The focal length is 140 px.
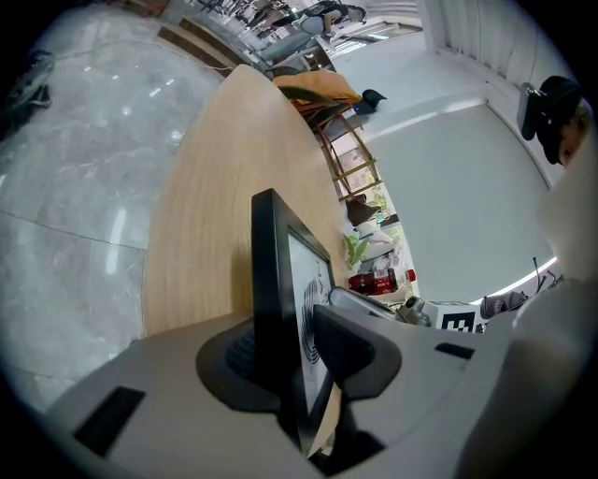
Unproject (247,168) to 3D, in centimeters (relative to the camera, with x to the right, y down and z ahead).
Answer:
(-6.1, -8.0, 15.6)

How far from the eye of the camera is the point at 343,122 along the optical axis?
2.934 ft

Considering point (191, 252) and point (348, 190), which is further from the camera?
point (348, 190)

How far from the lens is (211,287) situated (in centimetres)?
8.9

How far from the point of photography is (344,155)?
1.29 meters

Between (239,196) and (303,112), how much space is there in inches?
37.04

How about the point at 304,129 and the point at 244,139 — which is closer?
the point at 244,139

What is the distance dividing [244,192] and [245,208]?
1.9 centimetres

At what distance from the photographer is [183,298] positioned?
71 millimetres

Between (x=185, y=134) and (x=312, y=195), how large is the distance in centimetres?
25.5

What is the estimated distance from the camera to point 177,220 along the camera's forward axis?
0.264ft

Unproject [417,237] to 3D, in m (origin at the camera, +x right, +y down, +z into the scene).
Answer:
(0.964, 0.010, 0.952)

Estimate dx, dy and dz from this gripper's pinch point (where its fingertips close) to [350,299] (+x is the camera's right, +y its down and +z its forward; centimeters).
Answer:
(5.6, 2.4, 4.7)

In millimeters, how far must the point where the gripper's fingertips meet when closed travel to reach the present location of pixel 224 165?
152

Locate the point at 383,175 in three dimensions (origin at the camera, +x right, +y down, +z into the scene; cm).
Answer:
(81.7, -57.8, 117.7)

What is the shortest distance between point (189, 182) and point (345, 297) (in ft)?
0.65

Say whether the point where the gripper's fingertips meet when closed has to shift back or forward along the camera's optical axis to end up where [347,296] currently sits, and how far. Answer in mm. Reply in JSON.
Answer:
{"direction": "forward", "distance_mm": 52}

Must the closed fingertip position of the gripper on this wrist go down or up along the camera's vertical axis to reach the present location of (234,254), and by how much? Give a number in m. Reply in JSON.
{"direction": "up", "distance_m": 0.038}

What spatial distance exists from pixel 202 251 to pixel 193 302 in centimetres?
3.6

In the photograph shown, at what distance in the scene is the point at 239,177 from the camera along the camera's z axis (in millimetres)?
142

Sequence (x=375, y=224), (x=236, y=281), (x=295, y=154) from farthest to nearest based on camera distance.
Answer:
(x=375, y=224), (x=295, y=154), (x=236, y=281)

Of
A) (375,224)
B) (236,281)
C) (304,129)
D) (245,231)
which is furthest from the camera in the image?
(375,224)

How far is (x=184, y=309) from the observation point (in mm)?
70

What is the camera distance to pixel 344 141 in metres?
1.28

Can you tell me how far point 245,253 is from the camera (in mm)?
122

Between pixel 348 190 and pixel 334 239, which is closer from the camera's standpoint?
pixel 334 239
